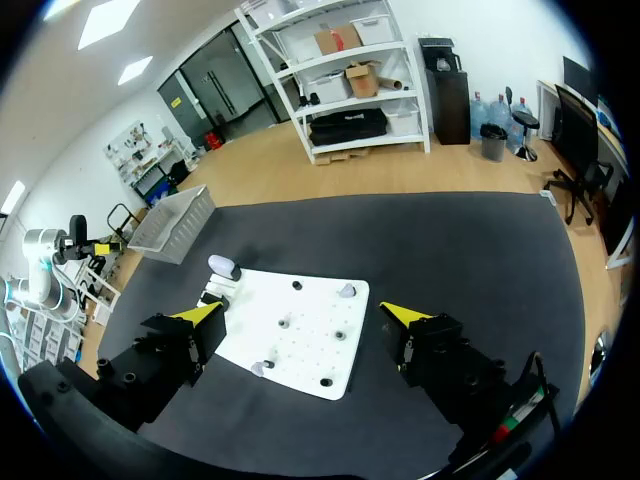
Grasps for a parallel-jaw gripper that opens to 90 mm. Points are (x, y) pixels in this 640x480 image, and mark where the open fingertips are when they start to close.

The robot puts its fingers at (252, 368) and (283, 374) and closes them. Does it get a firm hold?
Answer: Yes

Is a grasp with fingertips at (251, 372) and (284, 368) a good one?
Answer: Yes

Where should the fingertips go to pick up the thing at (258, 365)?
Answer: [[250, 381], [284, 357]]

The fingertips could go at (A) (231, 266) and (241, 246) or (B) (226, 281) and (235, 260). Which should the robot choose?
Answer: B

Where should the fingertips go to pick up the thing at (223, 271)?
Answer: [[223, 281], [233, 259]]

